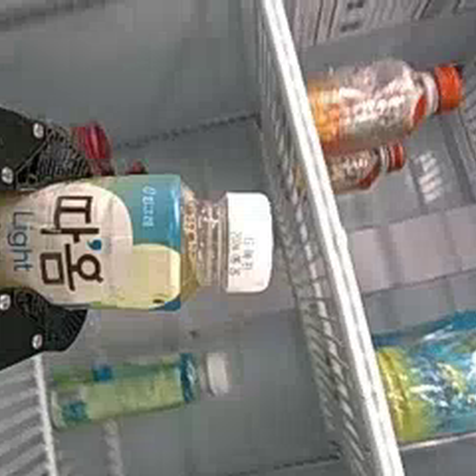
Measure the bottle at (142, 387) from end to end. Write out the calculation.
Actual size ~ 17.4 cm
Edge pixels: (49, 402), (226, 374)
Size in the image = sqrt((226 - 49)**2 + (402 - 374)**2) = 179 px
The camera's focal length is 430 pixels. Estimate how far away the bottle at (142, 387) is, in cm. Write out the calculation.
Distance = focal length * actual size / size in the image = 430 * 17.4 / 179 = 41.8 cm
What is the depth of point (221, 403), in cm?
57.7
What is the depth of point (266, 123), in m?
0.519
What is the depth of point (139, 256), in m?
0.151
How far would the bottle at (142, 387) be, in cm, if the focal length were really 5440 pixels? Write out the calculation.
Distance = focal length * actual size / size in the image = 5440 * 17.4 / 179 = 528.8 cm
